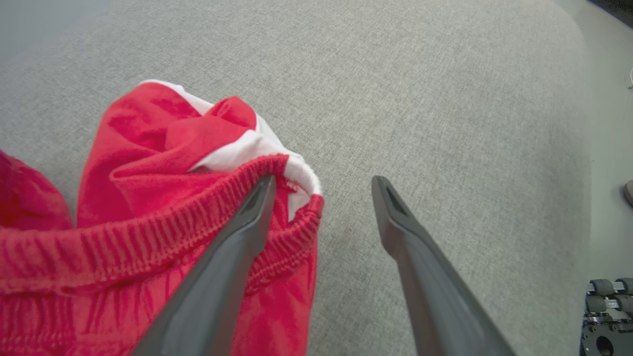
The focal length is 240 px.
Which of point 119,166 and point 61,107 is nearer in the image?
point 119,166

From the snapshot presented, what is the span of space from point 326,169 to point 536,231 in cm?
13.8

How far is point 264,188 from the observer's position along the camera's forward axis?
9.5 cm

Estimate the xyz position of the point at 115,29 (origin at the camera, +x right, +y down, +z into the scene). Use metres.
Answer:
(-0.169, -0.118, 0.195)

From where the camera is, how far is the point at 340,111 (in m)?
0.161

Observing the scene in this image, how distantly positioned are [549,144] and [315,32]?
0.206 m

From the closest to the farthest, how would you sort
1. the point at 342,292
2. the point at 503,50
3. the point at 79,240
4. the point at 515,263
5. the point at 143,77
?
the point at 79,240
the point at 342,292
the point at 515,263
the point at 143,77
the point at 503,50

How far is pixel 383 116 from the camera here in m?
0.163

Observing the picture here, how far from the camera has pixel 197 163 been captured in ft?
0.315

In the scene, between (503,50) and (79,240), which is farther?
(503,50)

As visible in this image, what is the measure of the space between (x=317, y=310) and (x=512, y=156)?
6.57 inches

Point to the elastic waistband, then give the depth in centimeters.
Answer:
(148, 228), 8.5 centimeters

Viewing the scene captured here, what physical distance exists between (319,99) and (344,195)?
71mm

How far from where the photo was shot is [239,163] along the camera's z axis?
10.2 cm

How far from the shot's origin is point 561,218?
0.155m

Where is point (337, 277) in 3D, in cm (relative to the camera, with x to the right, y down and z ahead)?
(1.0, 5.1, 11.5)

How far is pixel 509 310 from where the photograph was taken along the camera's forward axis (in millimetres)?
123

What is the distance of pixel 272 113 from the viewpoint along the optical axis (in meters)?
0.155
